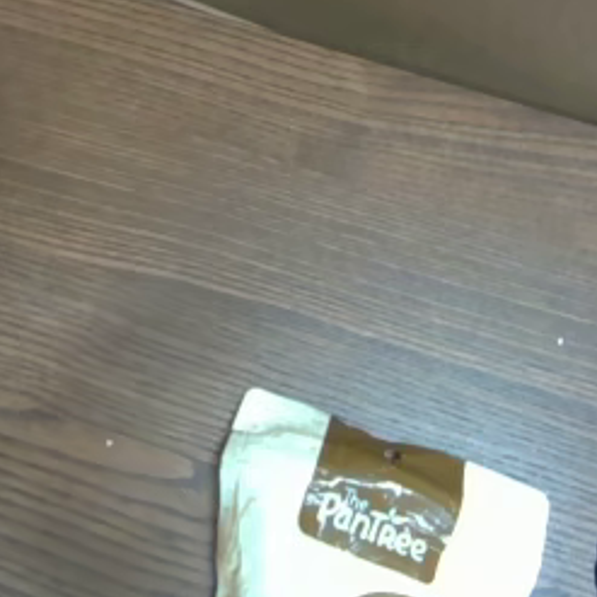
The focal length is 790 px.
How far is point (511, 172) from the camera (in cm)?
45.1
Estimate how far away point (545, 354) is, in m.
0.41
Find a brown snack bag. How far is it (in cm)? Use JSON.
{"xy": [383, 537], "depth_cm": 35.7}
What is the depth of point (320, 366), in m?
0.41
